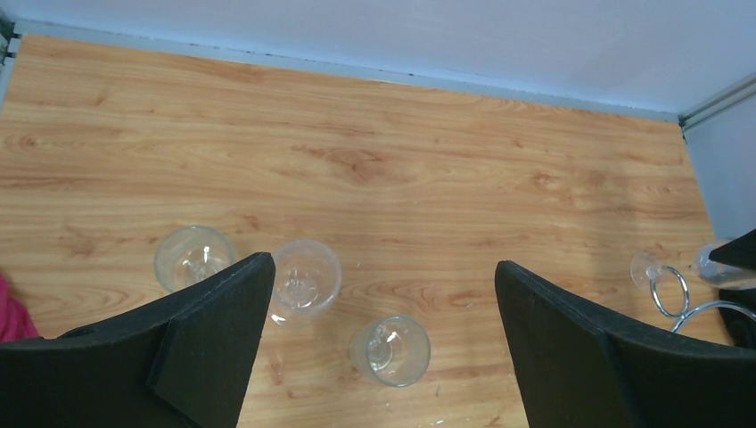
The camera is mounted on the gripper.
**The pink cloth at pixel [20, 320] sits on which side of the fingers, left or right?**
left

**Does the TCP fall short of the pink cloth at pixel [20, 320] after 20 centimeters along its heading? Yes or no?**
No

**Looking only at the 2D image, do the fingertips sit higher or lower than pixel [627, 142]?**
Lower

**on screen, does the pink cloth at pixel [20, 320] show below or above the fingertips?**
Below

